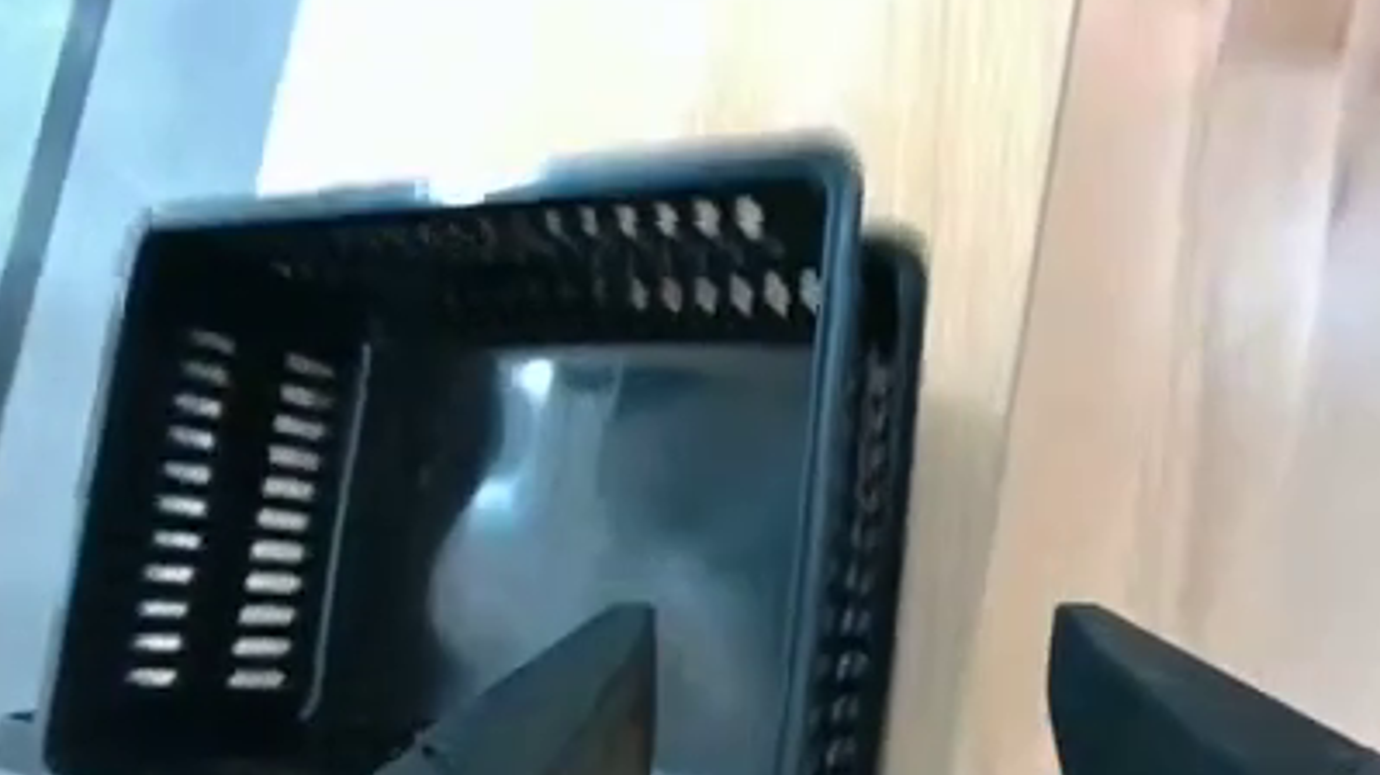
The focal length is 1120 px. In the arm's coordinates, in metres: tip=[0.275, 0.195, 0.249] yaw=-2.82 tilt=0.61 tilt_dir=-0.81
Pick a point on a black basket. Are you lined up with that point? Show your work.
Black basket: at (485, 493)
Where the gripper would land if it went straight down: (1040, 684)
Offset right in the picture ~ -0.121 m
Offset up in the picture ~ 0.045 m
Picture right, in the arm's axes = (cos(yaw), sin(yaw)) = (cos(-2.82), sin(-2.82)) = (-0.949, -0.316)
Picture up, in the arm's axes = (-sin(yaw), cos(yaw)) = (0.316, -0.949)
Move = offset right * picture right + offset up * picture up = -0.121 * (-0.949, -0.316) + 0.045 * (0.316, -0.949) = (0.129, -0.004) m
Target = tip + move = (0.275, 0.195) + (0.129, -0.004) = (0.404, 0.191) m
Distance to move = sqrt(0.129**2 + (-0.004)**2) = 0.129 m
Lined up (within 0.02 m)? 0.129 >= 0.02, so no
